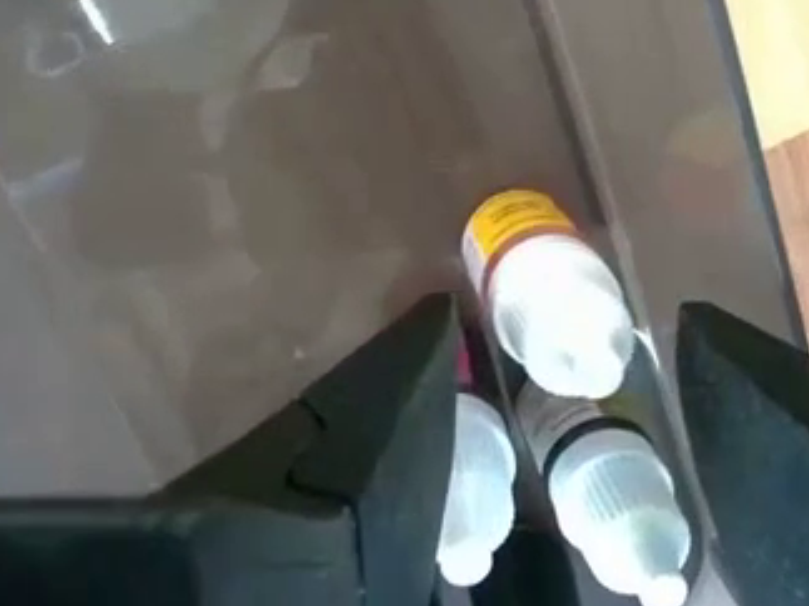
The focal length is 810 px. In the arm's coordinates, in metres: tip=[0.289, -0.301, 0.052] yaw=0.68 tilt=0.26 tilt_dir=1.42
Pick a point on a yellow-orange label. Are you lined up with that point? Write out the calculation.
Yellow-orange label: at (519, 211)
Where the gripper would land: (570, 331)
Gap right in the picture ≈ -0.003 m
Gap up in the picture ≈ 0.013 m
Picture right, in the arm's axes = (cos(yaw), sin(yaw)) = (cos(0.68), sin(0.68)) = (0.778, 0.629)
Picture up, in the arm's axes = (-sin(yaw), cos(yaw)) = (-0.629, 0.778)
Move = gap right × picture right + gap up × picture up = -0.003 × (0.778, 0.629) + 0.013 × (-0.629, 0.778) = (-0.011, 0.008) m
Target = tip + move = (0.289, -0.301) + (-0.011, 0.008) = (0.278, -0.293) m
Length of the move = √((-0.011)² + 0.008²) = 0.014 m
Lined up (within 0.02 m)? 0.014 < 0.02, so yes
